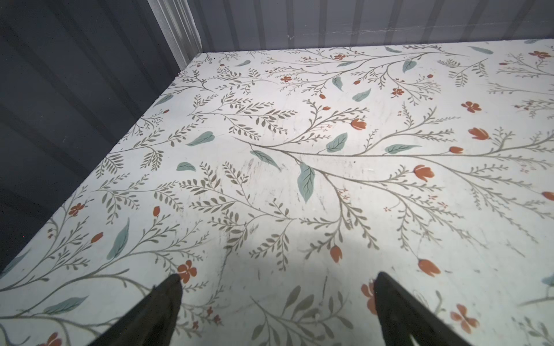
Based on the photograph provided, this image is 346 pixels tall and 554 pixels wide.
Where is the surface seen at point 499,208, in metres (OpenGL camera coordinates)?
(0.161, -0.024, -0.140)

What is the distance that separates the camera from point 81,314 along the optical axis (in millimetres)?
133

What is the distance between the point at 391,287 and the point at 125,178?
0.791ft

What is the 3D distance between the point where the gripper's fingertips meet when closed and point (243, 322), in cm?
4.7

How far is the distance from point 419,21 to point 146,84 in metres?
0.458

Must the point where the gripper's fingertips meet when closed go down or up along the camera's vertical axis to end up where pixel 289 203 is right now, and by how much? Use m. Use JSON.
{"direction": "up", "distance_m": 0.027}

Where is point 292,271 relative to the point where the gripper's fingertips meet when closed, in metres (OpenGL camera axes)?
(0.011, -0.012, -0.038)

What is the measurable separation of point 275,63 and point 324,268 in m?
0.288

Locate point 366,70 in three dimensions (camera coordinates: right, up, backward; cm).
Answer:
(12.2, 13.1, -26.5)

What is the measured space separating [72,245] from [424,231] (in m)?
0.279

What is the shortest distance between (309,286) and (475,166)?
0.166 m

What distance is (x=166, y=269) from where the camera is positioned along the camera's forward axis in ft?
0.471

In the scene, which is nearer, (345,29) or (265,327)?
(265,327)

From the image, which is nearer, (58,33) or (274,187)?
(274,187)

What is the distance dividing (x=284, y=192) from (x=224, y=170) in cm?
6.6

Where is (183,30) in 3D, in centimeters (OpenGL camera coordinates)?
(-18.1, 25.8, -37.6)

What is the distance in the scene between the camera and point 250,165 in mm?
191

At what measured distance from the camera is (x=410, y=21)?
1.026ft

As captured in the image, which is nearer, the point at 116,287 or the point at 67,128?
the point at 116,287

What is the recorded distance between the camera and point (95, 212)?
0.594ft

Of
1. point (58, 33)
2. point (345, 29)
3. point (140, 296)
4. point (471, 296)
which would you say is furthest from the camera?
point (345, 29)

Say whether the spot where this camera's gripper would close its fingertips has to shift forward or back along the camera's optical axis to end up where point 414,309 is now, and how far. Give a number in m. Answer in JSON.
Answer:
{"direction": "back", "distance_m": 0.024}

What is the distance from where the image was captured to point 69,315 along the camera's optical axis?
0.133m

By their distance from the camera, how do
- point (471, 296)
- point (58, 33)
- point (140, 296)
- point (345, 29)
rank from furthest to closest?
point (345, 29), point (58, 33), point (140, 296), point (471, 296)

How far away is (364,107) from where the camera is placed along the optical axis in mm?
221

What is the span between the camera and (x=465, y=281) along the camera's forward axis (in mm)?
118

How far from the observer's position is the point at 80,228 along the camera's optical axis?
173 millimetres
